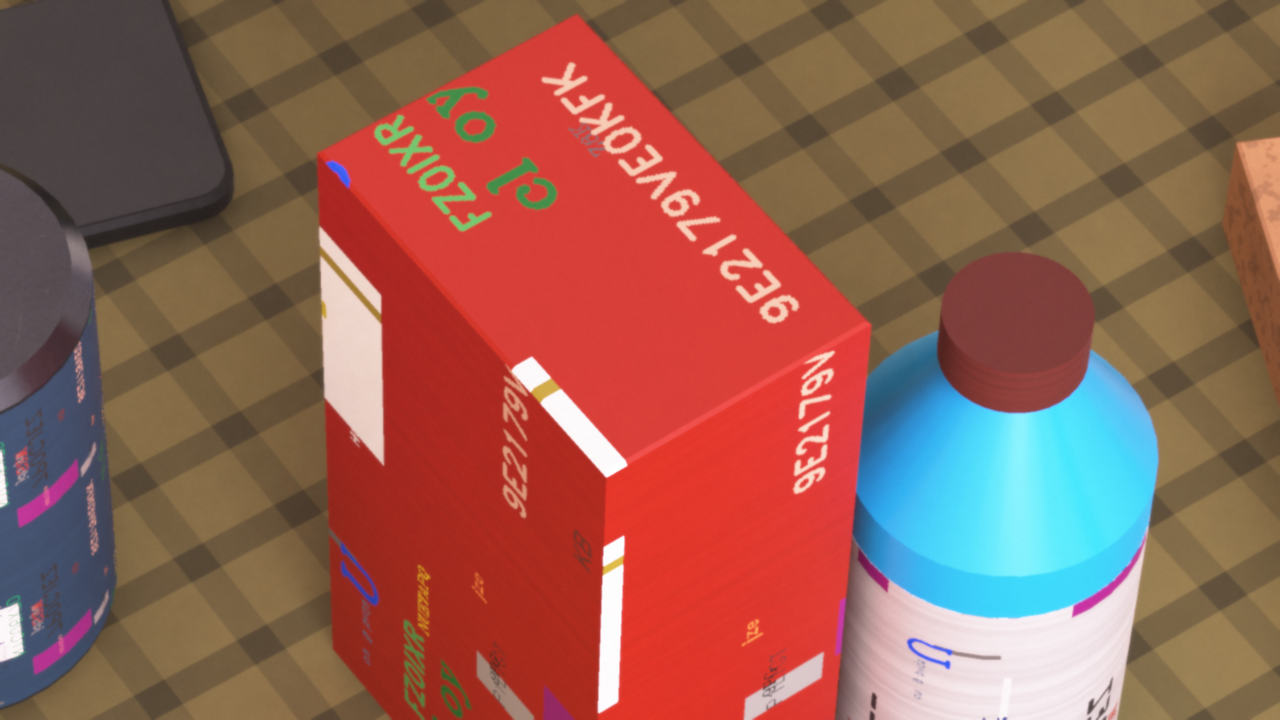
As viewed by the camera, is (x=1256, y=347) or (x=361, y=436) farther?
(x=1256, y=347)

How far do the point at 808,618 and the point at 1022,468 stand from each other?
5.8 cm

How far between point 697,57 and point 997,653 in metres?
0.24

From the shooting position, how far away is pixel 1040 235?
4.301 ft

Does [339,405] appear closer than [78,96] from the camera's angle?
Yes

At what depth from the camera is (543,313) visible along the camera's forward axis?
3.537 feet

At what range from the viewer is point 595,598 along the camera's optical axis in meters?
1.09

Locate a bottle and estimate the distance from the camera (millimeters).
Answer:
[997, 511], 1124 millimeters

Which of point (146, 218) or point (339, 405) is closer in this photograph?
point (339, 405)

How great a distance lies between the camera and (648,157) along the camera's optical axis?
43.38 inches

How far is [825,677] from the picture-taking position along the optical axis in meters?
1.17

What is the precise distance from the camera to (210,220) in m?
1.31

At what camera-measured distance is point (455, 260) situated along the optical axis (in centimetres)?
108.5

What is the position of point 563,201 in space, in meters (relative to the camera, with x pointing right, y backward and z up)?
(-0.015, -1.095, 0.030)

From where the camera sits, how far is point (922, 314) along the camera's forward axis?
4.253 ft

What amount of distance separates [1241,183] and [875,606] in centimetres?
18.4

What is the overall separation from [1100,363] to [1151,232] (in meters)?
0.18

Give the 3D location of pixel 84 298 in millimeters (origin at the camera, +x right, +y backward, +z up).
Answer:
(-113, -1157, 12)
